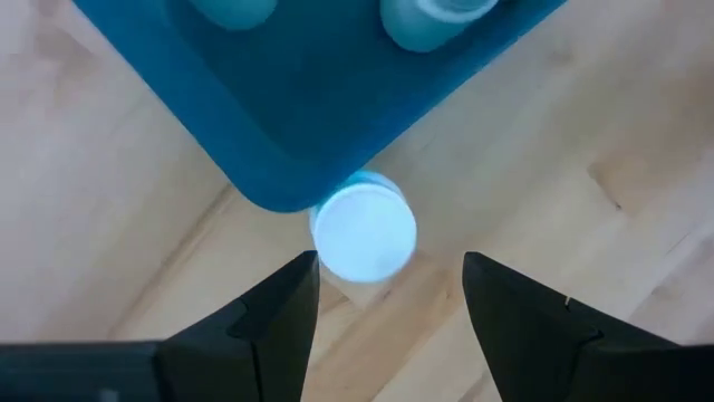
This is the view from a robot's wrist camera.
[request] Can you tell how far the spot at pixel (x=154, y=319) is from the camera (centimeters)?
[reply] Roughly 19.4 centimeters.
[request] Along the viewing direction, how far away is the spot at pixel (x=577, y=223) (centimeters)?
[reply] Roughly 21.0 centimeters.
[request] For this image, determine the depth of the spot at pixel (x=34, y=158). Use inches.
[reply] Roughly 6.8 inches.
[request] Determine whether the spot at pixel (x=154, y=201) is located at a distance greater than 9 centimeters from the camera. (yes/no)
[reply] Yes.
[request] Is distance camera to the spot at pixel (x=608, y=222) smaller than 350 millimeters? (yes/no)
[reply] Yes.
